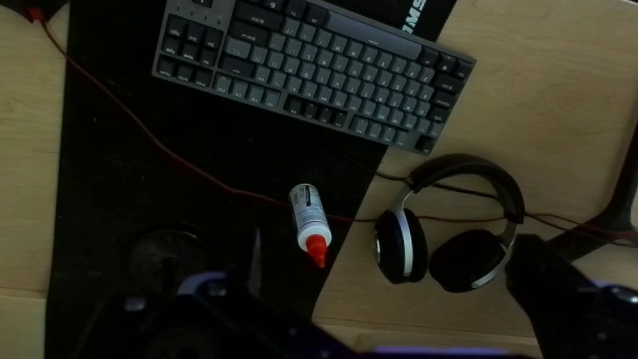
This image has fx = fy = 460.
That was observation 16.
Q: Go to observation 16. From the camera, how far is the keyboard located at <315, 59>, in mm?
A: 534
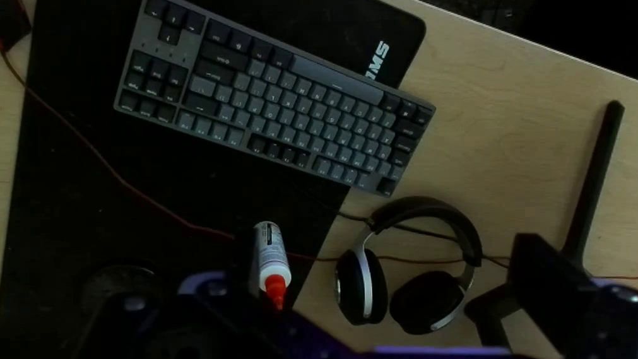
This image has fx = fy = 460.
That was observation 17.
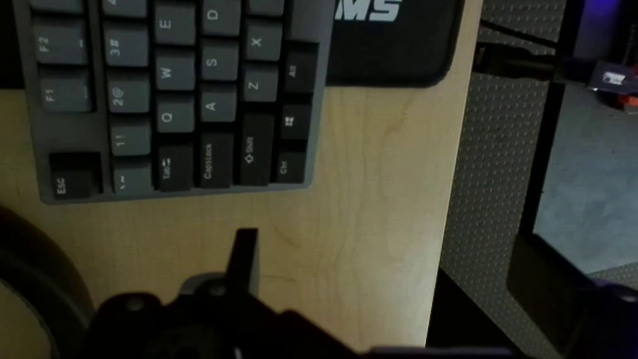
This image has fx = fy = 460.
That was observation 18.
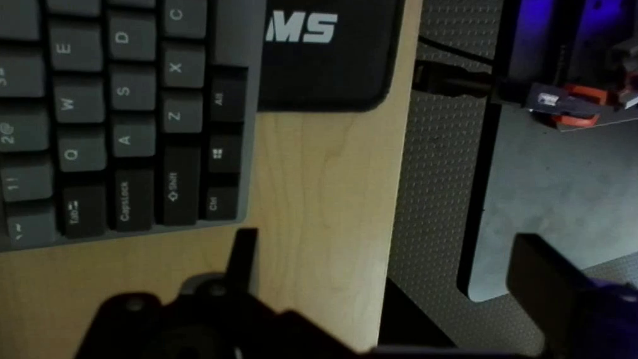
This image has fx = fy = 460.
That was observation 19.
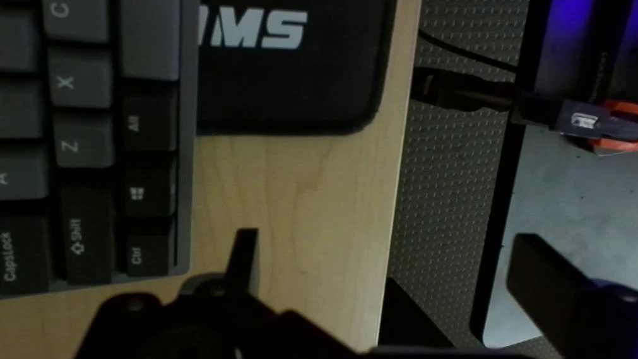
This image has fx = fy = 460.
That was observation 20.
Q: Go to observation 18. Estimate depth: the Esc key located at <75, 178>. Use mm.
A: 194
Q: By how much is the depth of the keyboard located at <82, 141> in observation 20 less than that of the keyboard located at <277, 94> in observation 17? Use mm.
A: 393
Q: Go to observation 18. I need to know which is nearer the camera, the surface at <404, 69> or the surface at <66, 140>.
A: surface at <66, 140>
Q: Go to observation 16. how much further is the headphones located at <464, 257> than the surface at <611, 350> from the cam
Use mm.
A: 619
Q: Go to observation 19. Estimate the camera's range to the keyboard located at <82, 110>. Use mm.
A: 168
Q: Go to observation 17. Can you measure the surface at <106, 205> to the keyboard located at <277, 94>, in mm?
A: 259
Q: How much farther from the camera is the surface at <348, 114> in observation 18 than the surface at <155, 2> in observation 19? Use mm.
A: 93
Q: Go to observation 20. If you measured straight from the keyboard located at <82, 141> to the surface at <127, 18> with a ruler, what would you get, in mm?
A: 39
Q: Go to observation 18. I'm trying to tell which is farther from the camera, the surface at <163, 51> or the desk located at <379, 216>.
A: desk located at <379, 216>
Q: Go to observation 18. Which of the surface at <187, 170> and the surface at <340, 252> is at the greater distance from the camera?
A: surface at <340, 252>
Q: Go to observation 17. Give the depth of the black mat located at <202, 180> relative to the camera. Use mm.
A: 580
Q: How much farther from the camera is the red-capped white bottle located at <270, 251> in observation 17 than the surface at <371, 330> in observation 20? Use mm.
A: 327
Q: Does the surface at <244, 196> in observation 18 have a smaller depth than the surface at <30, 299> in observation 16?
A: Yes.
